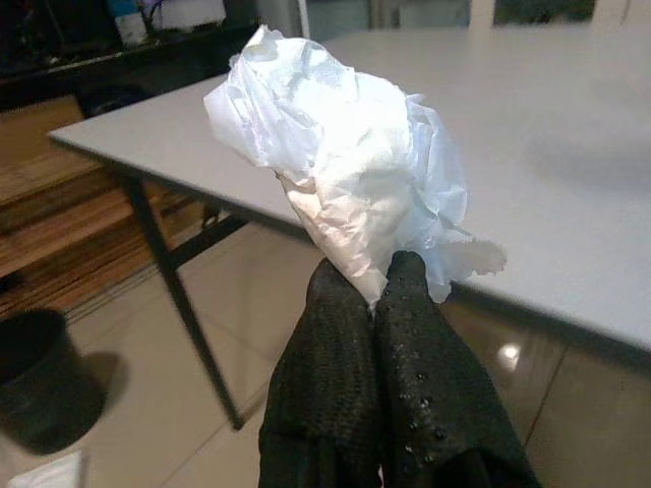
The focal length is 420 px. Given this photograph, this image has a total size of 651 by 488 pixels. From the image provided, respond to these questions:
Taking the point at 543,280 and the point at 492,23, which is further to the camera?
the point at 492,23

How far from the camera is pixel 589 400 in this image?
862mm

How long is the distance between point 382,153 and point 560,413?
0.97 m

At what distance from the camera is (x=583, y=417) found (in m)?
0.83

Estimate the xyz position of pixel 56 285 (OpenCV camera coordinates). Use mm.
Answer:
(-846, 130, 1297)

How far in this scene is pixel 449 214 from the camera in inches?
3.94

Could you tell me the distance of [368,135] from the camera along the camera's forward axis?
0.09 metres

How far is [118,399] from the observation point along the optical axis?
1.02 meters

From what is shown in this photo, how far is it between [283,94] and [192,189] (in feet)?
0.85

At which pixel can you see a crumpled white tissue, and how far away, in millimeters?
[346,172], 83 millimeters

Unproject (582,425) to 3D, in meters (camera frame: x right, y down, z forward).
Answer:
(0.518, 0.365, 0.823)

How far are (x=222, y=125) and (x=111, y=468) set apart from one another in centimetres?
103.4

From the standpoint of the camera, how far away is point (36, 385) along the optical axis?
0.83m

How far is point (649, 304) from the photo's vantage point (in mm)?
164

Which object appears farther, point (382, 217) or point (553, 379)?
point (553, 379)

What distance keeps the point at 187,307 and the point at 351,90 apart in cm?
69.8

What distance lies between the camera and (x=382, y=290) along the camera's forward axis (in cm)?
8.1
